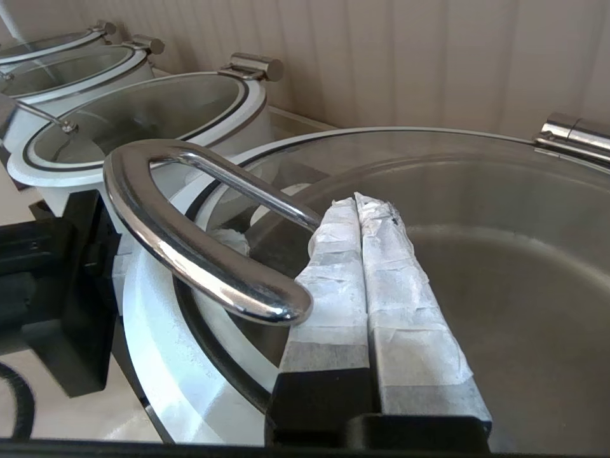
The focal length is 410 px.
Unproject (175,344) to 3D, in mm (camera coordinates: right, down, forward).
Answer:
(-40, 36, 128)

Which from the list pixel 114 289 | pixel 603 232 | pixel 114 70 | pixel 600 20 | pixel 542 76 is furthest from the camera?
pixel 114 70

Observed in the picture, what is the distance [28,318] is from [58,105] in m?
0.704

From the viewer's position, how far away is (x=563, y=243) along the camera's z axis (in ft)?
0.960

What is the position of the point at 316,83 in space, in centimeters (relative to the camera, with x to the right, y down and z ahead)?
(1.9, -22.7, 63.3)

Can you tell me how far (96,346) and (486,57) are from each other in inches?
16.57

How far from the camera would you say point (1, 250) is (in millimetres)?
197

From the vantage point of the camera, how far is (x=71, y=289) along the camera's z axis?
0.189 meters

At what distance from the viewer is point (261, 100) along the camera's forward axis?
54.7 cm

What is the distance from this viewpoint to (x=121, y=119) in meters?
0.641

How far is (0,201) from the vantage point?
694mm

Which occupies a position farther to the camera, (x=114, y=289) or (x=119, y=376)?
(x=119, y=376)

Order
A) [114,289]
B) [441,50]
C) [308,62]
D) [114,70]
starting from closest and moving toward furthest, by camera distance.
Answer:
1. [114,289]
2. [441,50]
3. [308,62]
4. [114,70]

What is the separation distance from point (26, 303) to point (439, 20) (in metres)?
0.442

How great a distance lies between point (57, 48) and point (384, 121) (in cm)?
94.0

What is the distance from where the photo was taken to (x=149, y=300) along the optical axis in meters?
0.143

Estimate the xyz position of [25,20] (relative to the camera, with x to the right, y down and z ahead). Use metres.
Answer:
(-0.861, -0.642, 1.288)

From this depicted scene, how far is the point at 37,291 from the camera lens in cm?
18.6

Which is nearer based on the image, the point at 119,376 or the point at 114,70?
the point at 119,376

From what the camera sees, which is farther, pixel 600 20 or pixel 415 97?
pixel 415 97

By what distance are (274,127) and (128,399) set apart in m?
0.526

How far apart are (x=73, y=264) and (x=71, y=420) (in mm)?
217

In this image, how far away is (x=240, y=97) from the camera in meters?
0.559
